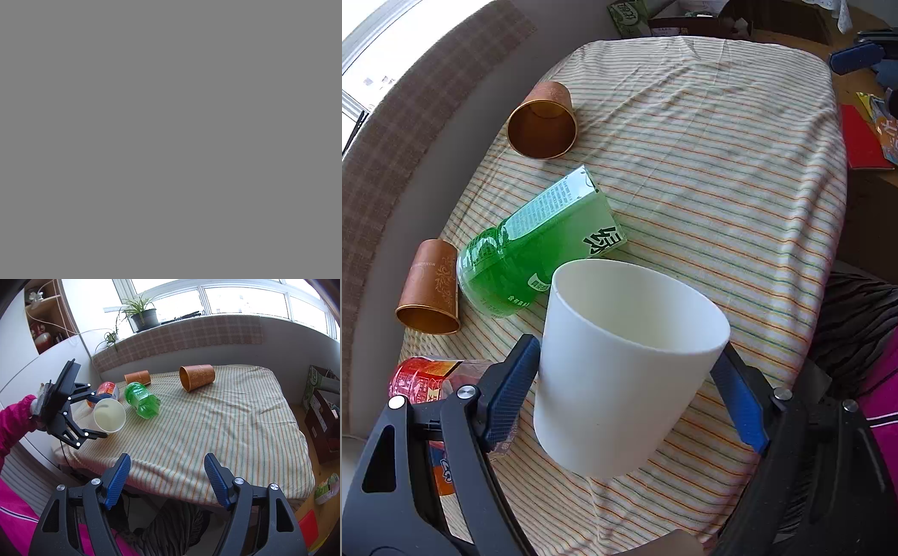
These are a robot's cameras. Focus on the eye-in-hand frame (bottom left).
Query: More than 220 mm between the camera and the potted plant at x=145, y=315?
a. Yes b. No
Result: a. Yes
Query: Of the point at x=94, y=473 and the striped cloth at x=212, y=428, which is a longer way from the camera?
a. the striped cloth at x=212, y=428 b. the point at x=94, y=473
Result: b. the point at x=94, y=473
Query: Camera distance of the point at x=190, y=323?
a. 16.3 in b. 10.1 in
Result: a. 16.3 in
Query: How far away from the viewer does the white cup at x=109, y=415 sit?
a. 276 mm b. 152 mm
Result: a. 276 mm
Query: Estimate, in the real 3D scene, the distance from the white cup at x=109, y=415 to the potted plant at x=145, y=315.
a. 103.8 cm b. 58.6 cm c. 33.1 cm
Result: b. 58.6 cm
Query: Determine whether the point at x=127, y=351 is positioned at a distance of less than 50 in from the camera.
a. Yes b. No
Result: a. Yes
